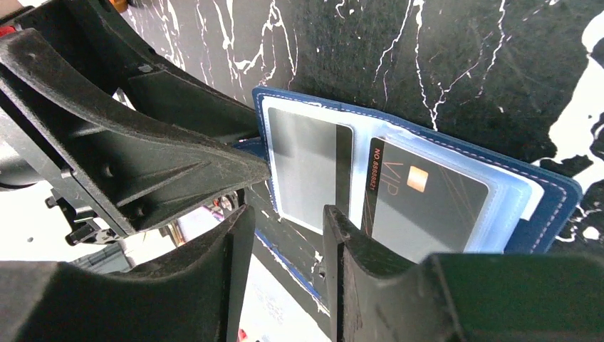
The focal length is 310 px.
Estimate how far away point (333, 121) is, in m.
0.15
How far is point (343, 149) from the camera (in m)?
0.16
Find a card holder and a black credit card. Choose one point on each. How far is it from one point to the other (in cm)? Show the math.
Card holder: pixel (529, 236), depth ≈ 11.3 cm
Black credit card: pixel (424, 199), depth ≈ 13.7 cm
Gap in the image plane ≈ 3.2 cm
Depth gap = 13.7 - 11.3 = 2.4 cm
Straight-line distance = √(gap in the image plane² + depth gap²) = √(3.2² + 2.4²) = 4.0 cm
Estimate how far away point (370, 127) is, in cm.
14.2
